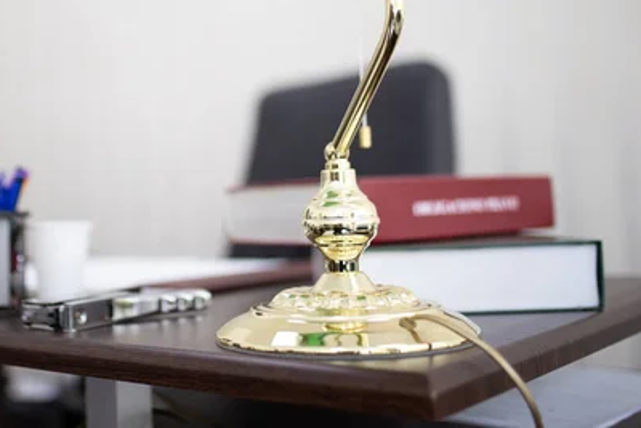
Measure longest side of the red book @ (399, 209). Measure in centimetres. Just the number.
29.9

Can you tell how far the white book @ (494, 271) is from the camera, in centimetres? Just the number.
113.5

how far is the desk lamp @ (337, 207) from the white book @ (494, 271) in real life
Measure in centimetres. Just the number.
20.6

